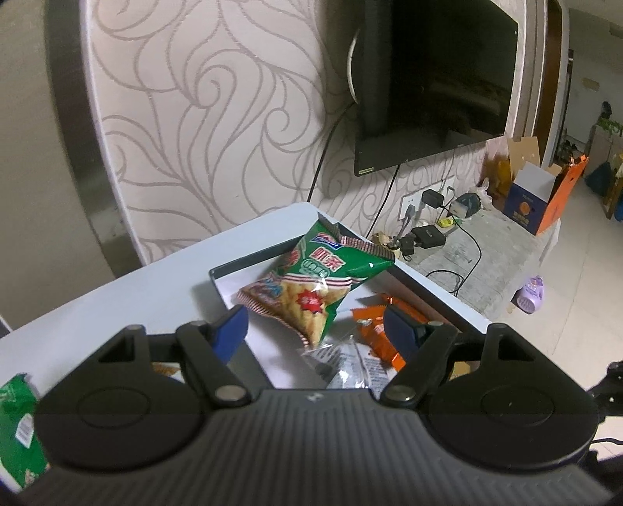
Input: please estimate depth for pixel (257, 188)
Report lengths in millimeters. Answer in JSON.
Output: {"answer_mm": 555}
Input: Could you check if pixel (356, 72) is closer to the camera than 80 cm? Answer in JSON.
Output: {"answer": true}
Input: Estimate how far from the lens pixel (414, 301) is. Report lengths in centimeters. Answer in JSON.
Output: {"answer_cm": 28.0}
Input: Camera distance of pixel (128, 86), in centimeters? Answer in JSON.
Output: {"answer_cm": 31.5}
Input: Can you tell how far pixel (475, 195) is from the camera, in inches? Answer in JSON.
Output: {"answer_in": 44.2}
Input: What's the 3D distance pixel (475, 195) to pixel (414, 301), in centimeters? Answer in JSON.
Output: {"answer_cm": 106.7}
